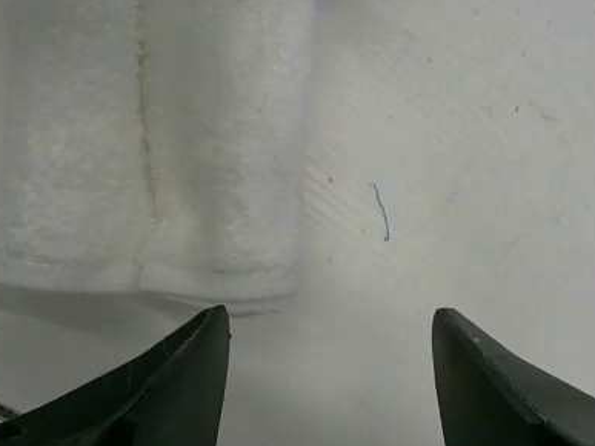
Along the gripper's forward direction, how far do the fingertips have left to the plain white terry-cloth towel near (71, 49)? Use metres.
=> About 0.086 m.
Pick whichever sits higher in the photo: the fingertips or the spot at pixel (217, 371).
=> In the photo, the fingertips appear higher than the spot at pixel (217, 371).
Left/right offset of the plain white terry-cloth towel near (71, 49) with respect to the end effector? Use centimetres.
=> Should be 8.1 cm left.
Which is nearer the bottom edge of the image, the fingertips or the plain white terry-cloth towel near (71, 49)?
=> The fingertips are nearer the bottom of the image than the plain white terry-cloth towel near (71, 49).
